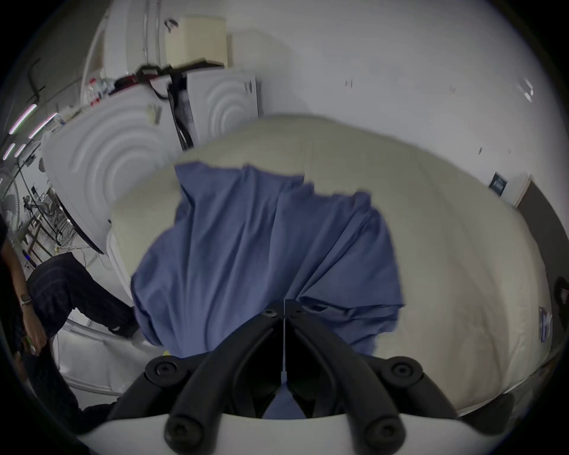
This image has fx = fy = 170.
Operator: Can you tell how far point (x=430, y=227) is from the camera, in centimetres?
Robot: 26.6
Operator: Can you tell how far point (x=196, y=350) is from the camera, in centimetres?
Robot: 13.4
Operator: Estimate depth: point (x=212, y=119). Use centimetres.
Robot: 68.6
Operator: How far would I have to move to get from point (x=288, y=288) to point (x=177, y=198) in a straight line, in centimetres?
Robot: 30.7
Operator: For my depth test, please say which of point (x=177, y=198) and point (x=327, y=276) is the farther object.
Robot: point (x=177, y=198)
Operator: What distance is point (x=416, y=325) from the camera at, in centimetres?
Robot: 15.1
